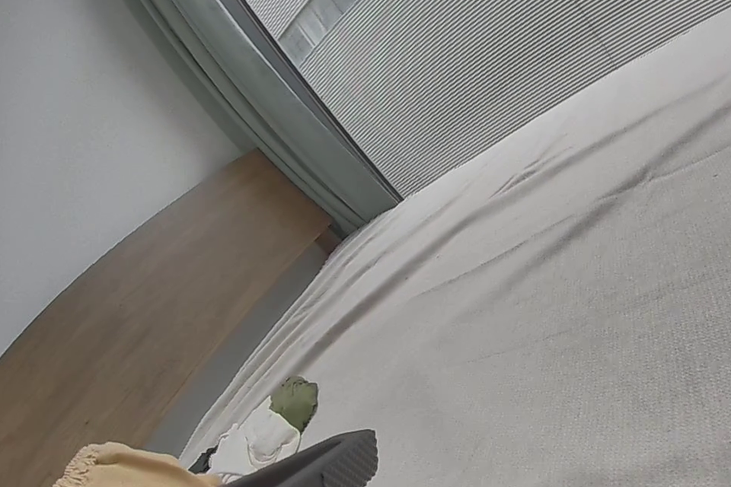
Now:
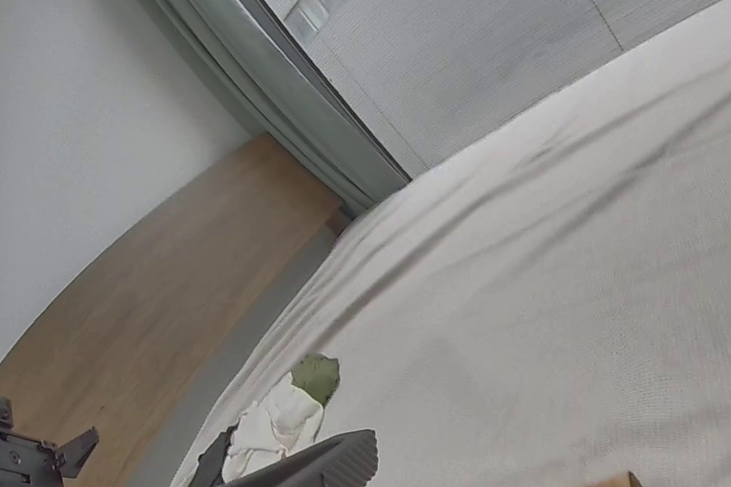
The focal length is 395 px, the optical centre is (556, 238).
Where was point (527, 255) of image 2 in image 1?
[504, 282]
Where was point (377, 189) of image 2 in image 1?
[367, 208]
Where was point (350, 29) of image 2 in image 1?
[342, 47]
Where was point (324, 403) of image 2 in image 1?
[301, 429]
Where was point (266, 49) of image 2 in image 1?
[258, 67]
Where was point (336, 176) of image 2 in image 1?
[326, 194]
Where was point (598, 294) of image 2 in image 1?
[571, 326]
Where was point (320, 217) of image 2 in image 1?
[309, 235]
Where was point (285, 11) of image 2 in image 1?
[282, 27]
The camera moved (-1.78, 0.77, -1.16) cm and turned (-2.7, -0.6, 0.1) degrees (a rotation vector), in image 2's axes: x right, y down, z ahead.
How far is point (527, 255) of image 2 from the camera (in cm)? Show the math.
Same point in image 1: (504, 282)
Lens distortion: small
With the camera's turn undone = (504, 282) rotated by (2.7, 0.6, -0.1) degrees = (508, 263)
Parallax in x = 508 - 527 = -19 px
Pixels from centre = 508 - 556 = -48 px
Depth = (focal length * move right - pixels from centre * move ahead) / parallax = (395 * (-1.78) - (-48) * (-1.16)) / (-19) = (-703.1 - 55.68) / (-19) = -758.78 / (-19) = 39.9 cm
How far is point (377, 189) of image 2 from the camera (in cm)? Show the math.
Same point in image 1: (367, 208)
Lens distortion: too large to triangulate
Estimated depth: about 129.5 cm
